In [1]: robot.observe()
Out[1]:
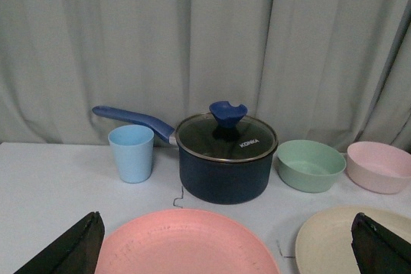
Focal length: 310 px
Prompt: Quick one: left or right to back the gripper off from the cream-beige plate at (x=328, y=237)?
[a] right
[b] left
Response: b

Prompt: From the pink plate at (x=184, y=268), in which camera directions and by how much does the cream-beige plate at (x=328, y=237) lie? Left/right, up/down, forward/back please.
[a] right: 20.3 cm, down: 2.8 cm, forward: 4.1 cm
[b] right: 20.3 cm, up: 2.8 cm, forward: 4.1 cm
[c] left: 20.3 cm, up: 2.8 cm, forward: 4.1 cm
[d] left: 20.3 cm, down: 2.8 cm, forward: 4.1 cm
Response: b

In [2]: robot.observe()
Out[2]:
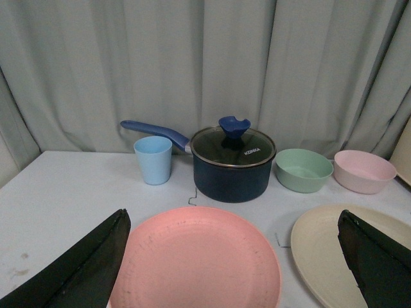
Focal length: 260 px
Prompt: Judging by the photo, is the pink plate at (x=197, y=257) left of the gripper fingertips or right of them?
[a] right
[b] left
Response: b

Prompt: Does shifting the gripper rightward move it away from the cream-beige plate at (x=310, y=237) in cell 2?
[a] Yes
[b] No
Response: b

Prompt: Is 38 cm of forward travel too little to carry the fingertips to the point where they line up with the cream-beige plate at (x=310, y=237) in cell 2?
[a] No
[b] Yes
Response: a

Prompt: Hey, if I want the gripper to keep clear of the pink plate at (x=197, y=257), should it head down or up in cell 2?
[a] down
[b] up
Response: b

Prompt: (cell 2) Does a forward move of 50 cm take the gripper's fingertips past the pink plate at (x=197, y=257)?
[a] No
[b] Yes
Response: b

